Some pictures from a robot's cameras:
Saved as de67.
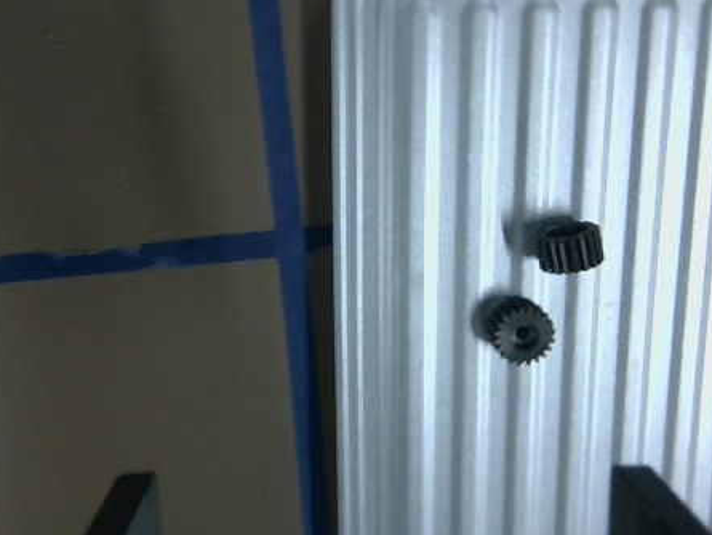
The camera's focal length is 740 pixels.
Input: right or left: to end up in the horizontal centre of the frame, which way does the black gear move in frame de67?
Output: left
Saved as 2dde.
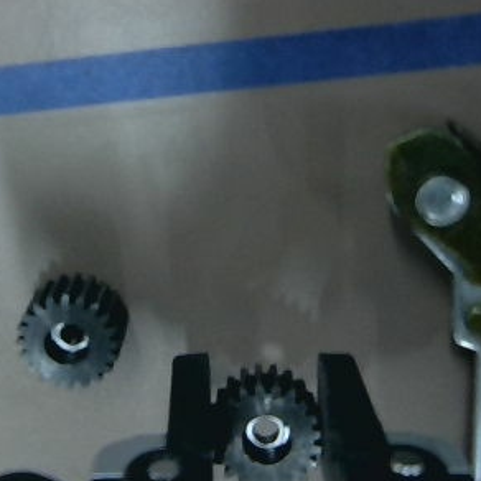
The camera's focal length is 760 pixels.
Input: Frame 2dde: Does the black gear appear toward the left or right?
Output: left
